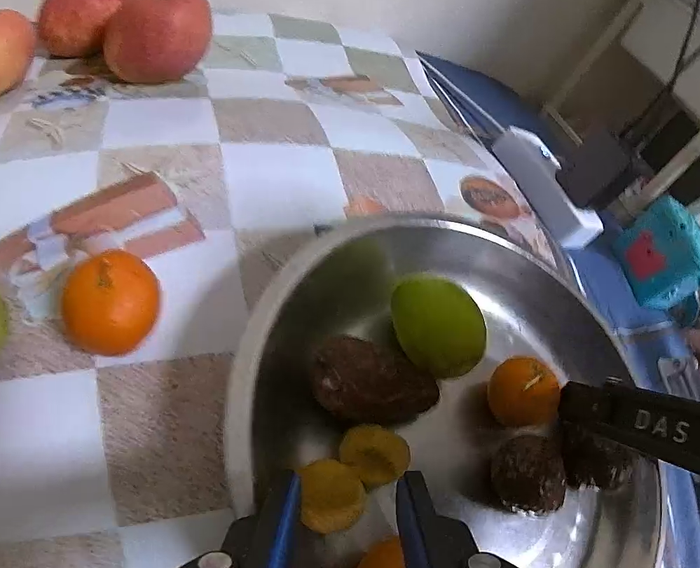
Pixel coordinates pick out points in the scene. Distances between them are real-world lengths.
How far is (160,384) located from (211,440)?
0.097ft

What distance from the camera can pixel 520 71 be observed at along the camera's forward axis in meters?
0.528

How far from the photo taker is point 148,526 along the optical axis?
0.117 meters

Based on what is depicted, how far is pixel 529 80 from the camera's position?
21.41 inches

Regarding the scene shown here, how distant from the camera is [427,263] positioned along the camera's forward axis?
8.50 inches

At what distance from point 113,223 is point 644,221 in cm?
41.0

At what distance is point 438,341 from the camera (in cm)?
17.2

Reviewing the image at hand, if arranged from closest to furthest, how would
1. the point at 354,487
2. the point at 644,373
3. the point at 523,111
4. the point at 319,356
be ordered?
the point at 354,487, the point at 319,356, the point at 644,373, the point at 523,111

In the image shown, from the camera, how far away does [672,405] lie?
95mm

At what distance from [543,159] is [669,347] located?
0.208 metres

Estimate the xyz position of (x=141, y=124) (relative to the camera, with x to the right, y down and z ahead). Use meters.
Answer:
(-0.118, -0.098, 0.219)

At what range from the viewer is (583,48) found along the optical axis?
1.642ft

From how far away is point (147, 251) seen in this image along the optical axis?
17.6 centimetres

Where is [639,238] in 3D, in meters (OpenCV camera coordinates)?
(0.266, -0.055, 0.336)

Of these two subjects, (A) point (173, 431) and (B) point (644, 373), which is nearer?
(A) point (173, 431)

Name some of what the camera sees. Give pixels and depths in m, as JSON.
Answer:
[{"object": "table", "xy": [22, 437], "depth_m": 0.116}]

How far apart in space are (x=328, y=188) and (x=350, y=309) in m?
0.080

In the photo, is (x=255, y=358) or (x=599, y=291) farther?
(x=599, y=291)
